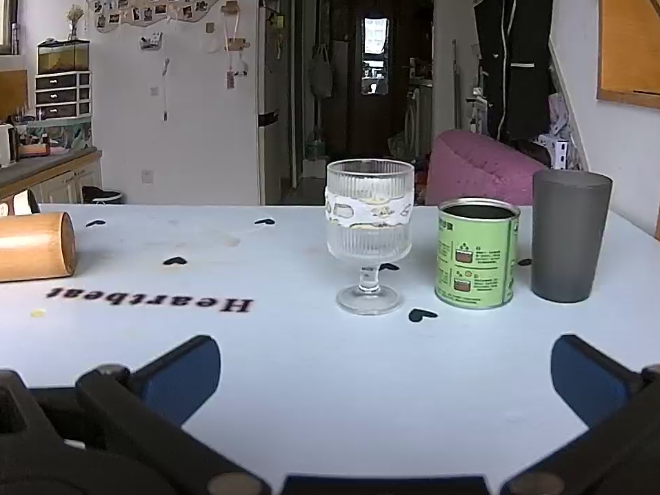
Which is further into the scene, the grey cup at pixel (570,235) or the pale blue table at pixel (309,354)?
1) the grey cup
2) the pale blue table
1)
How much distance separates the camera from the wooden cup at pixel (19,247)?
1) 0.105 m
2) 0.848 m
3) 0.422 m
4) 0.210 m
3)
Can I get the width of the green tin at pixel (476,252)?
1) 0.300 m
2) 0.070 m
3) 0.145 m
2)
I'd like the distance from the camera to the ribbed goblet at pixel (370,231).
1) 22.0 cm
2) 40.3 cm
2)
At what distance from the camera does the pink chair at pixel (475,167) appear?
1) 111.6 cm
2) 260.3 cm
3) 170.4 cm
1)
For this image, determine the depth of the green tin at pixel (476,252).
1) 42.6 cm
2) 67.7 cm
1)
